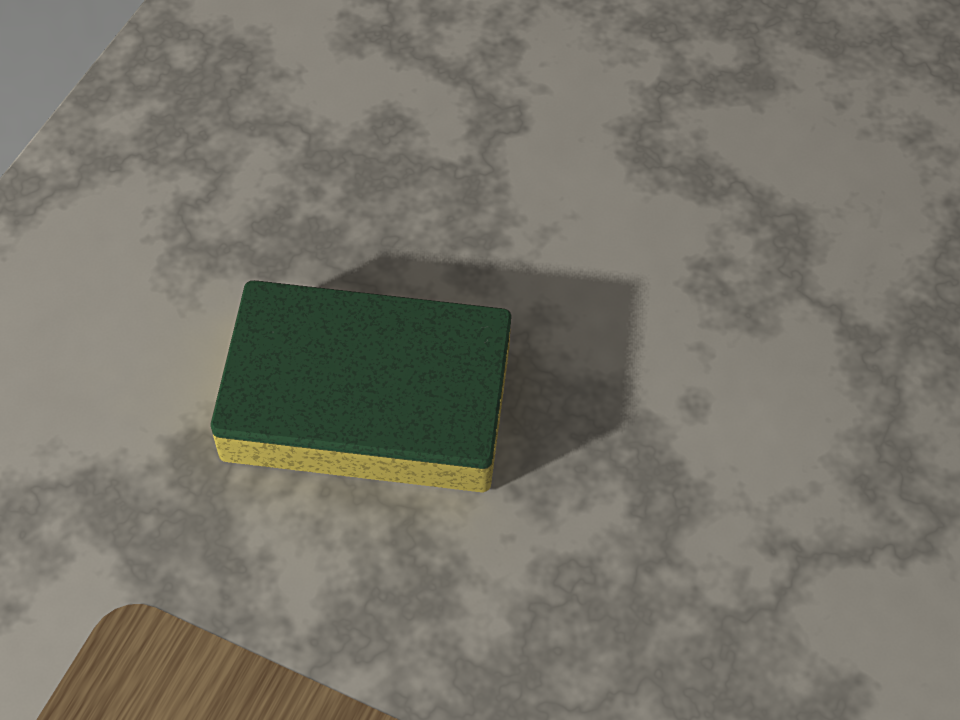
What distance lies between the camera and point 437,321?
0.55 metres

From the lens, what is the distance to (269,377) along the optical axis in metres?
0.54

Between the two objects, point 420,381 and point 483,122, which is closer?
point 420,381

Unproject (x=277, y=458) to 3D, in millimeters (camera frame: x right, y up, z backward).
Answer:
(-72, -35, -542)

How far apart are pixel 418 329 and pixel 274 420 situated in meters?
0.06

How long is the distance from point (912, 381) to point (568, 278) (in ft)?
0.45

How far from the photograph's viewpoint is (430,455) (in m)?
0.53

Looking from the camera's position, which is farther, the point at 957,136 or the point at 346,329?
the point at 957,136

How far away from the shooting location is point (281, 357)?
545 millimetres

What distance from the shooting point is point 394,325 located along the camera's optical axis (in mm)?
553

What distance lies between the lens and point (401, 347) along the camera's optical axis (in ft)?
1.80

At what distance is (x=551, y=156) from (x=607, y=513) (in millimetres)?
162

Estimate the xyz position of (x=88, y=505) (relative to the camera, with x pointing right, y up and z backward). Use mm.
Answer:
(-139, -52, -542)

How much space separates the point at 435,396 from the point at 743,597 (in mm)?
128

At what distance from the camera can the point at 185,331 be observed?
580 millimetres

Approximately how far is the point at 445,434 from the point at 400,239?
4.17 inches

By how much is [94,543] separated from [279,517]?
2.55 inches

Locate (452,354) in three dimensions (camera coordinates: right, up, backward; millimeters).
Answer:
(-10, 2, -547)

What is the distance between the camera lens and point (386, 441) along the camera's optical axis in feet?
1.73

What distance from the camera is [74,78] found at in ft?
6.05
